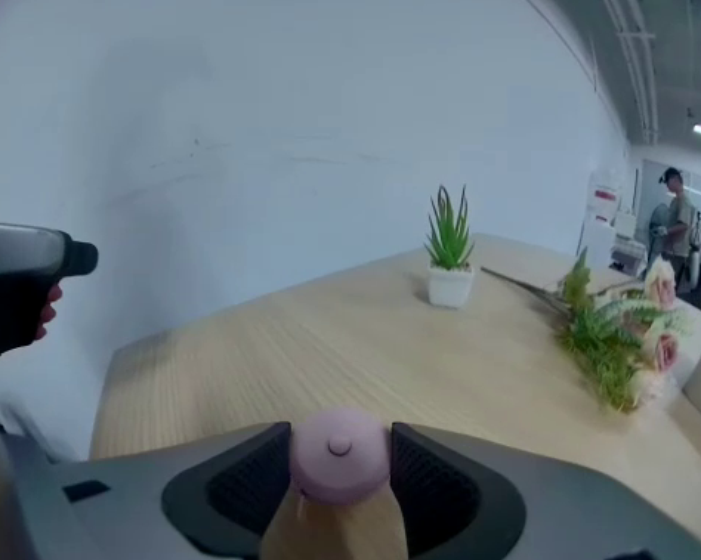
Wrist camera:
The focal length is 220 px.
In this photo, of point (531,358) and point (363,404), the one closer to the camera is point (363,404).
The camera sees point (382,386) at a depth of 0.16 meters.
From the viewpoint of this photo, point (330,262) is 0.62 meters away.
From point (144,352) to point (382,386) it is 0.27 meters.
